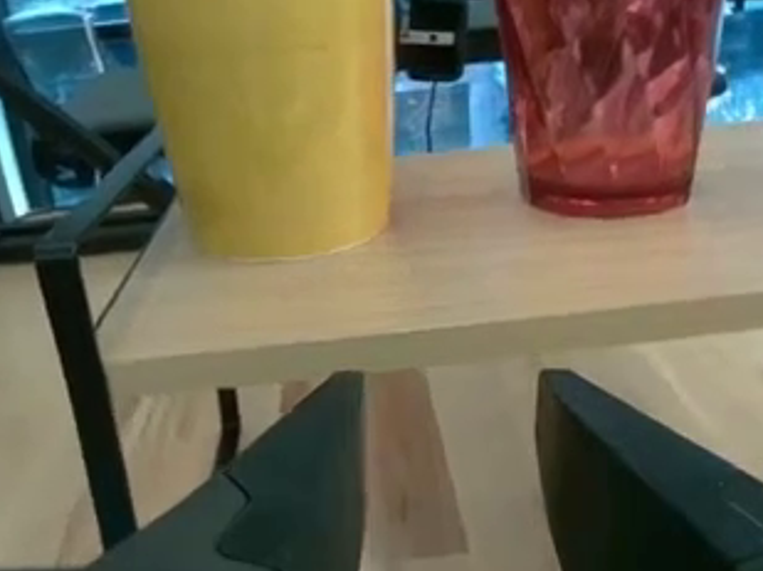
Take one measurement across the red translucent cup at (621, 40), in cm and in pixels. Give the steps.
Actual size ≈ 7.3 cm
Edge pixels: (504, 54), (717, 30)
Apparent size = √((717 − 504)² + (54 − 30)²) = 214 px
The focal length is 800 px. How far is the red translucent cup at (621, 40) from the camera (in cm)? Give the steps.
Distance = focal length × actual size ÷ apparent size = 800 × 7.3 ÷ 214 = 27.3 cm
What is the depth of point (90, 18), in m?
3.732
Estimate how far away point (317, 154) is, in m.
0.262
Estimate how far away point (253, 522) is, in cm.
6.4
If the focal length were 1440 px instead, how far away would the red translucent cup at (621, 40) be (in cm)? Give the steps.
Distance = focal length × actual size ÷ apparent size = 1440 × 7.3 ÷ 214 = 49.1 cm
